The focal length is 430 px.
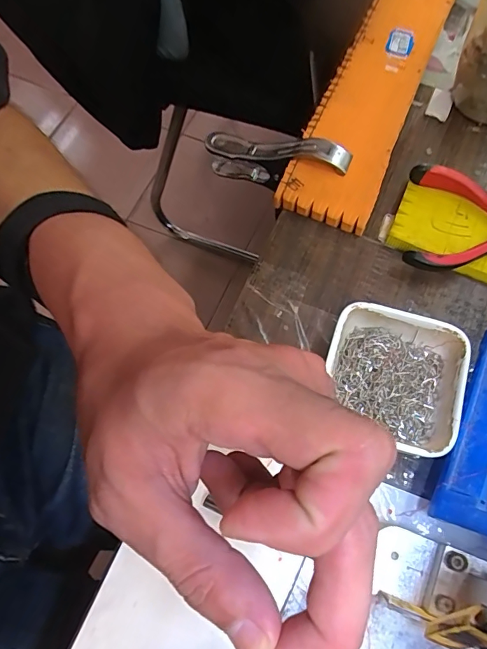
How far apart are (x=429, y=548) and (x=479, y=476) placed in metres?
0.048

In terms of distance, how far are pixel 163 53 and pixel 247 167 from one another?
438mm

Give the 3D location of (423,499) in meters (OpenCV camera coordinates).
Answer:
(0.108, 0.107, 0.234)

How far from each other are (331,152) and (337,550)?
0.283m

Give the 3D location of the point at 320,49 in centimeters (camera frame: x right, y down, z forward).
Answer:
(10.1, -32.6, 54.9)

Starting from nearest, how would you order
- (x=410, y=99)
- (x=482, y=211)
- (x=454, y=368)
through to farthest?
(x=454, y=368), (x=482, y=211), (x=410, y=99)

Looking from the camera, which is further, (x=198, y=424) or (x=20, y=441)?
(x=20, y=441)

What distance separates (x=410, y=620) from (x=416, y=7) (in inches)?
20.31

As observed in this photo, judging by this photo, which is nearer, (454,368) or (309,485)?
(309,485)

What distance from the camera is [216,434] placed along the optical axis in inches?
4.19

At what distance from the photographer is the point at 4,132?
0.902 ft

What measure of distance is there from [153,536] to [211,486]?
0.026 m

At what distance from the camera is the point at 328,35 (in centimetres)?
52.0

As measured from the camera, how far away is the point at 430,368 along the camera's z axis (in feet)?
0.822

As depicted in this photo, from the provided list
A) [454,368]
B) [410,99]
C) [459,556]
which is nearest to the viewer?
[459,556]

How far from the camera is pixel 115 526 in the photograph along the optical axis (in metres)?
0.124

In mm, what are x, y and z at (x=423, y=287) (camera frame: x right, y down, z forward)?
(127, -23, 288)

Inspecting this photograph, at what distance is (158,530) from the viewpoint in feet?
0.389

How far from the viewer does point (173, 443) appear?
0.118 metres

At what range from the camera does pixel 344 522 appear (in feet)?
0.286

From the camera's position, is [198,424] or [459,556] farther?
[459,556]

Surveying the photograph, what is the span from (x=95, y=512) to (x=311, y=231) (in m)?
0.240

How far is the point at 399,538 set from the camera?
21.0cm
